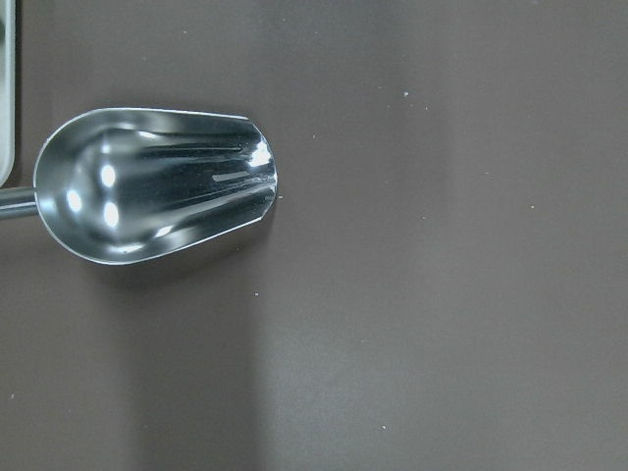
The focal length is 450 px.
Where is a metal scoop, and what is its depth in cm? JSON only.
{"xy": [135, 183], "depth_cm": 29.7}
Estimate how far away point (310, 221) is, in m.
0.326
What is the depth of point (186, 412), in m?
0.333
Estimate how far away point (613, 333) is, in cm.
33.0
